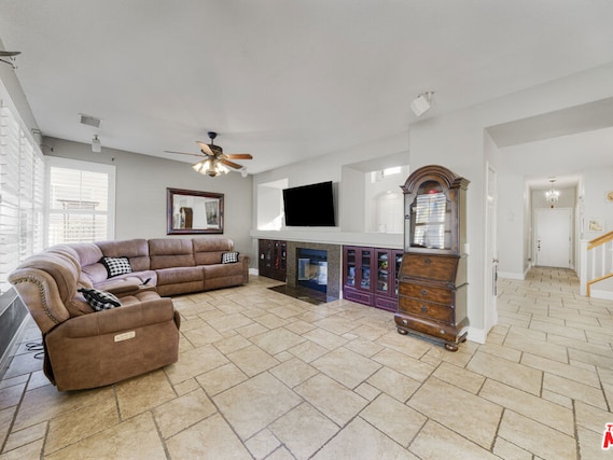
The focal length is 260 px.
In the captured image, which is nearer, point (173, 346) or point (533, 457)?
point (533, 457)

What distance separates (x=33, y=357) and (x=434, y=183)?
449 cm

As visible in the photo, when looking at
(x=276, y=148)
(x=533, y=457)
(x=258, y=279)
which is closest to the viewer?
(x=533, y=457)

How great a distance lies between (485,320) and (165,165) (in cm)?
612

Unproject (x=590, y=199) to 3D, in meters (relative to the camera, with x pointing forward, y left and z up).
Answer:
(5.45, -6.01, 0.63)

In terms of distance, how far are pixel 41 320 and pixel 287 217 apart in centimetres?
445

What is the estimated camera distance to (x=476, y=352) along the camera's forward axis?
263cm

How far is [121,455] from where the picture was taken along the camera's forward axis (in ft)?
4.76

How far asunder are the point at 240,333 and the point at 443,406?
2138 mm

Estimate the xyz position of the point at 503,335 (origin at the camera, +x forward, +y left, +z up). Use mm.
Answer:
(3042, -2320, -1242)

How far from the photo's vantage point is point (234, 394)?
1974mm

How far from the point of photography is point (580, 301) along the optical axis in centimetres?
448

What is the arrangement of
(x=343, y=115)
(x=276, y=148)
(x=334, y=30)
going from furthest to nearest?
(x=276, y=148)
(x=343, y=115)
(x=334, y=30)

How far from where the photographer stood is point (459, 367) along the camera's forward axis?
2.35 meters

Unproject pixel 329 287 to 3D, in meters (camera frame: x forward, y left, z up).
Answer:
(4.80, -0.42, -1.05)

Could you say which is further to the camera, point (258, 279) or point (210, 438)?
point (258, 279)

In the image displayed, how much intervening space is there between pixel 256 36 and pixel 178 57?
766 millimetres

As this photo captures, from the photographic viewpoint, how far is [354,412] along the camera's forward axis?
1782 mm

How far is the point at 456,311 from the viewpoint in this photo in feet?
8.85

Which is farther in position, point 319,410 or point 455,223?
point 455,223

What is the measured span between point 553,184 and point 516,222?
2.37 meters

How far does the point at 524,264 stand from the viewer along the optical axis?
266 inches

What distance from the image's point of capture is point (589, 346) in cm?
276
